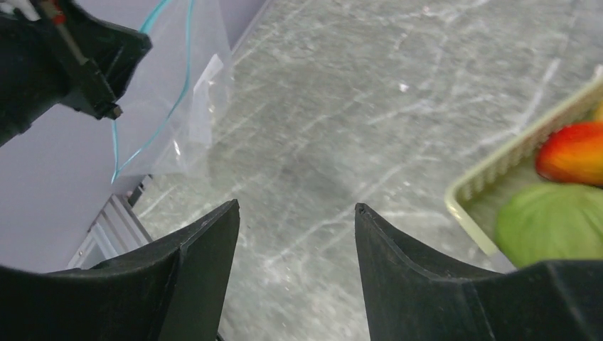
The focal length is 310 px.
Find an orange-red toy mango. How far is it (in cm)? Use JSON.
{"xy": [570, 155], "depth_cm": 25.5}
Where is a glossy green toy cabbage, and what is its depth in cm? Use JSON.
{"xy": [549, 220], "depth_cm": 24.0}
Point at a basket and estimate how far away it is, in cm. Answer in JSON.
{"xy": [484, 188], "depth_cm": 33.6}
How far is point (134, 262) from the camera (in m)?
0.07
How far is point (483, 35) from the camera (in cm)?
39.5
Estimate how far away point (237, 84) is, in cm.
56.5
